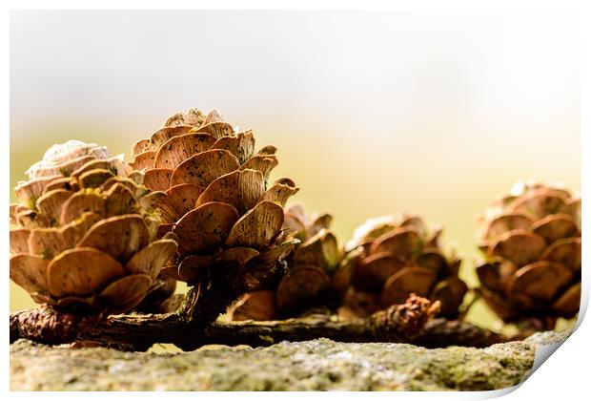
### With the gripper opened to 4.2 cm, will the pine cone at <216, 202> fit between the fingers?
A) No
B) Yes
B

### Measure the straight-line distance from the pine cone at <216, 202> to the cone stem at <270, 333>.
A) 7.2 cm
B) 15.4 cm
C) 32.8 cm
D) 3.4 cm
D

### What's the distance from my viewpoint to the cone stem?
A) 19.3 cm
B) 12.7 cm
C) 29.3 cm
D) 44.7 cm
A

